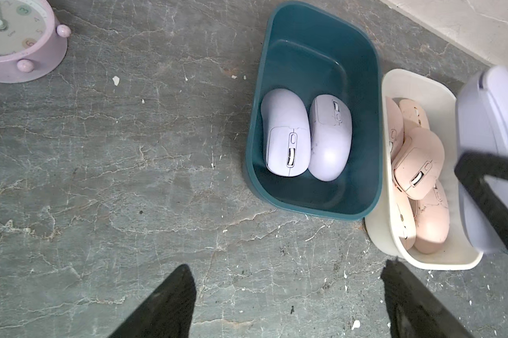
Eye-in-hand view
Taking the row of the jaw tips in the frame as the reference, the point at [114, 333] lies below it.
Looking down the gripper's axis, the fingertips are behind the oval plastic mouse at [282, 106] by 24 cm.
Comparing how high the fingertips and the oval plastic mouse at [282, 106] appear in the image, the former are lower.
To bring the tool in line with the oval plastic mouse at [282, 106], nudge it left.
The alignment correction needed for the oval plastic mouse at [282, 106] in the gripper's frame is 1 cm left and 3 cm down.
